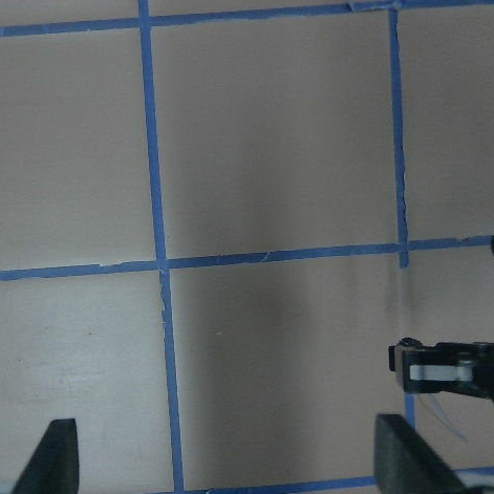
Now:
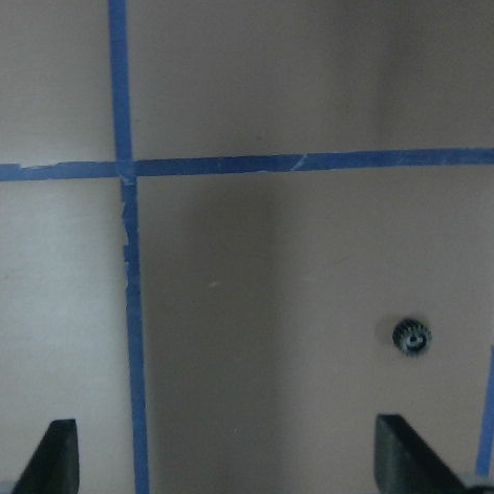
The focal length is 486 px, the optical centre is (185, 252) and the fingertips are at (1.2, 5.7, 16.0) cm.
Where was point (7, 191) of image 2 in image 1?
[89, 280]
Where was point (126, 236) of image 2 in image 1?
[163, 305]
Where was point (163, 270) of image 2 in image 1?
[187, 326]
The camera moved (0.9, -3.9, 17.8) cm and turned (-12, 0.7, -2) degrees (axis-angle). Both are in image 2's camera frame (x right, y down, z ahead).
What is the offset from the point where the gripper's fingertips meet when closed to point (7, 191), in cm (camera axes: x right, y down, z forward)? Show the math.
Match in image 1: (89, 280)
Lens distortion: small
Without the rotation = (89, 280) rotated by (12, -0.7, 2) degrees = (83, 174)
Shift in x = 83 − 7 = 76 px
Pixels from centre = 83 − 185 = -102 px
Depth = (focal length × move right − pixels from centre × move ahead) ÷ shift = (486 × 0.9 − (-102) × 17.8) ÷ 76 = (437.4 − (-1815.6)) ÷ 76 = 2253 ÷ 76 = 29.6 cm
Right of the camera = (x − centre x) × depth ÷ focal length = (7 − 185) × 29.6 ÷ 486 = -10.8 cm
Down from the camera = (y − centre y) × depth ÷ focal length = (191 − 252) × 29.6 ÷ 486 = -3.7 cm
Offset = (right, down, depth) − fingertips = (-10.8, -3.7, 29.6) − (1.2, 5.7, 16.0) = (-12.0, -9.4, 13.6) cm
Between the fingers? no
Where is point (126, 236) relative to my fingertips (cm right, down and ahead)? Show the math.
Match in image 1: (163, 305)
Lens distortion: small
Without the rotation = (163, 305) rotated by (12, -0.7, 2) degrees = (157, 202)
Shift in y = 202 − 236 = -34 px
Pixels from centre = 202 − 252 = -50 px
Depth = (focal length × move down − pixels from centre × move ahead) ÷ shift = (486 × (-3.9) − (-50) × 17.8) ÷ (-34) = (-1895.4 − (-890)) ÷ (-34) = -1005.4 ÷ (-34) = 29.6 cm
Right of the camera = (x − centre x) × depth ÷ focal length = (126 − 185) × 29.6 ÷ 486 = -3.6 cm
Down from the camera = (y − centre y) × depth ÷ focal length = (236 − 252) × 29.6 ÷ 486 = -1.0 cm
Offset = (right, down, depth) − fingertips = (-3.6, -1.0, 29.6) − (1.2, 5.7, 16.0) = (-4.8, -6.7, 13.6) cm
Between the fingers? no
